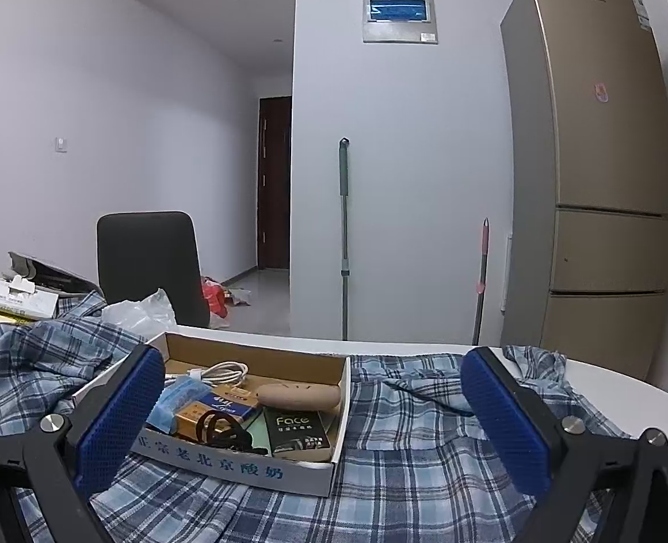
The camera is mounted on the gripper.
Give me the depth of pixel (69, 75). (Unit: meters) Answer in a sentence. Seen from the camera, pixel (69, 75) lies at a depth of 1.323 m.
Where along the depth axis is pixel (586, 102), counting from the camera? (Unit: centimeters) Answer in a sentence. In this image, the depth of pixel (586, 102) is roughly 75.9 cm.
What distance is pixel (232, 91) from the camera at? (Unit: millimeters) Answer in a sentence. In this image, the depth of pixel (232, 91) is roughly 3353 mm.
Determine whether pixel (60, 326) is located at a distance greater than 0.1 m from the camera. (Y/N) Y
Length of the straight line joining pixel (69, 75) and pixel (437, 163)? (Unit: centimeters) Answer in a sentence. The estimated distance from pixel (437, 163) to pixel (69, 75) is 199.9 cm.
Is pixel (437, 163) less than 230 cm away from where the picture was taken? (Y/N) Y
